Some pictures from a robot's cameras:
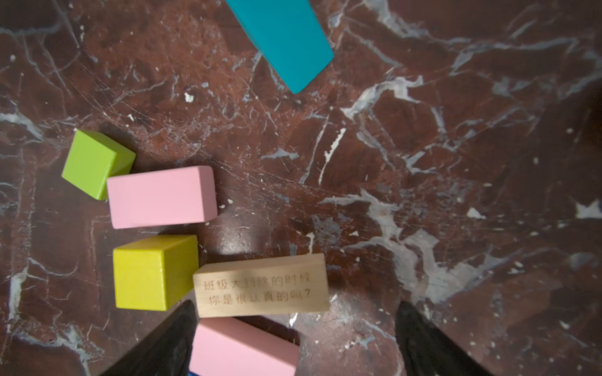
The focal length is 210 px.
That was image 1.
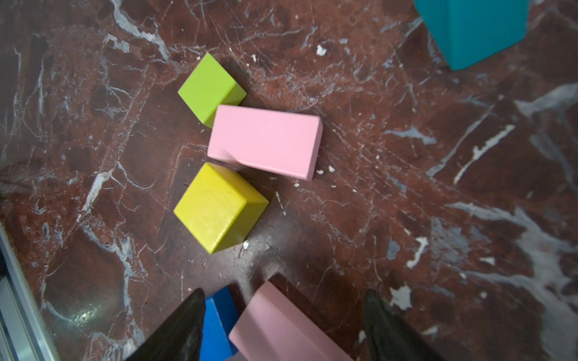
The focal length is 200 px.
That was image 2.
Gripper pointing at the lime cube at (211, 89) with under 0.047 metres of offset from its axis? no
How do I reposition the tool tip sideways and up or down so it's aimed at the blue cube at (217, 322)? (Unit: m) 0.033 metres left and 0.022 metres down.
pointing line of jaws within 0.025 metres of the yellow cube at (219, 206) no
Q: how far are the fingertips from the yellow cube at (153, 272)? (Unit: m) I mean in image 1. I'd put it at 0.074 metres.
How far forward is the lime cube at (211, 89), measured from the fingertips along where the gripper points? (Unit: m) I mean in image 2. 0.069 metres.
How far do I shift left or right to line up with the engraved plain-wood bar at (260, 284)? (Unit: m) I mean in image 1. My estimate is 0.017 metres left.
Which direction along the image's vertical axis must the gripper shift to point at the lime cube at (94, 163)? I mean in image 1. In the picture, up.
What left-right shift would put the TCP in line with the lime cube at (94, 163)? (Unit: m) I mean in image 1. Probably 0.117 metres left.
